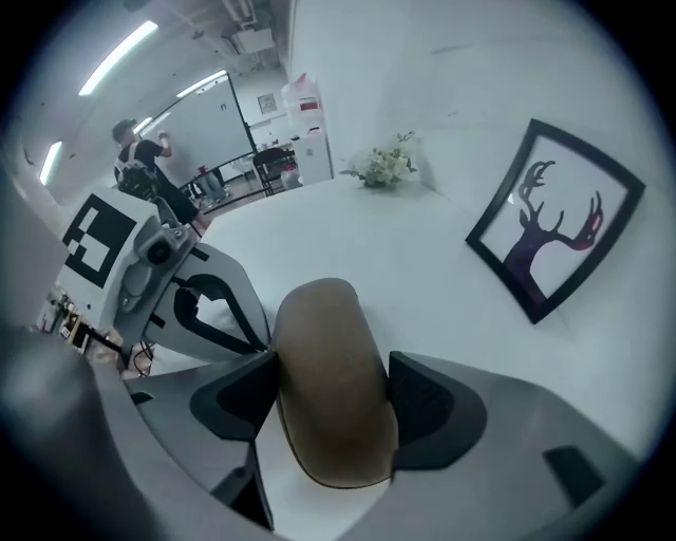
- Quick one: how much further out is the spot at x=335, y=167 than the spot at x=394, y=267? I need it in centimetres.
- 108.1 centimeters
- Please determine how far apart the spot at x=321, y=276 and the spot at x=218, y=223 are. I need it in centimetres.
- 40.8 centimeters
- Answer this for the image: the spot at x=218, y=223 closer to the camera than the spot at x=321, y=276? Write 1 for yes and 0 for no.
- 0
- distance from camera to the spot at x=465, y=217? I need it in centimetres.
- 24.9 centimeters
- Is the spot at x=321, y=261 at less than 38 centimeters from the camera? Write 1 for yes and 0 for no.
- 1
